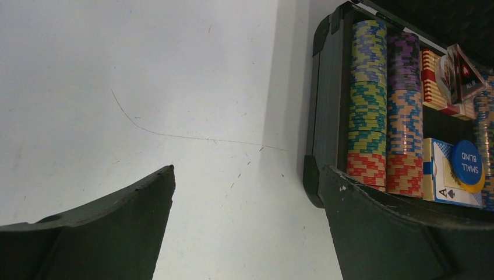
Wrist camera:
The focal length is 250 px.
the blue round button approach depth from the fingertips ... 7.7 centimeters
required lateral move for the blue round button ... Right
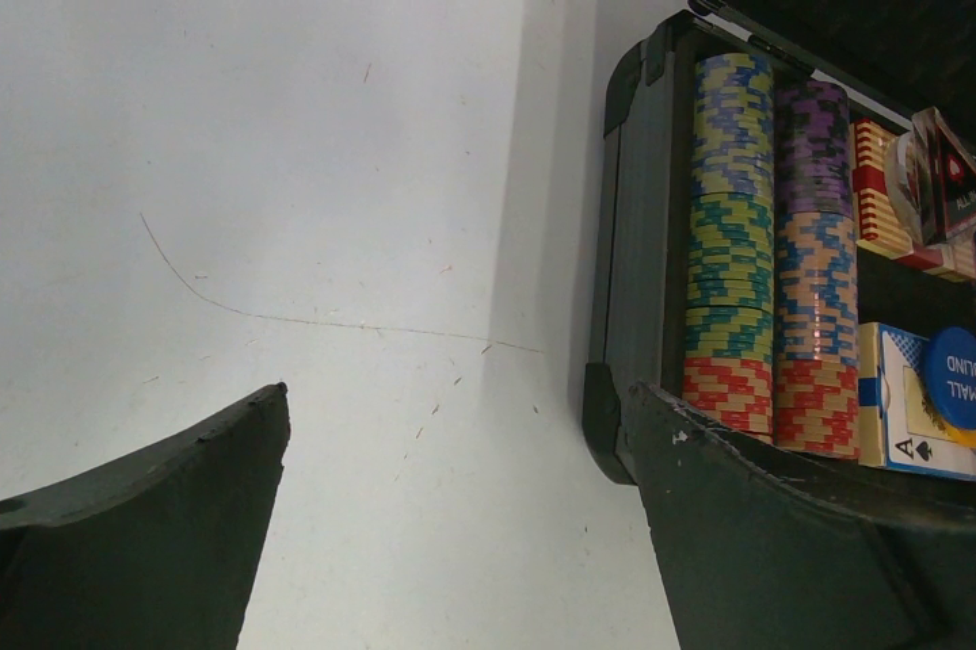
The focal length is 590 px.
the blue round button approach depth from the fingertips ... 7.7 centimeters
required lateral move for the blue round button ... Right
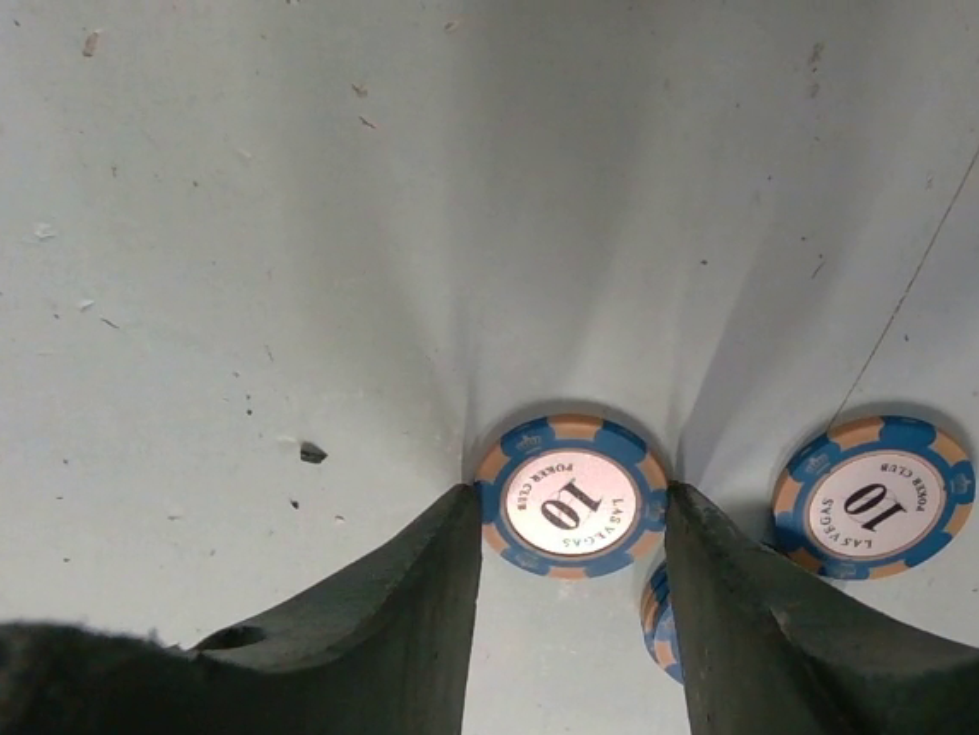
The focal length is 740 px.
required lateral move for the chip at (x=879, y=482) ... Right
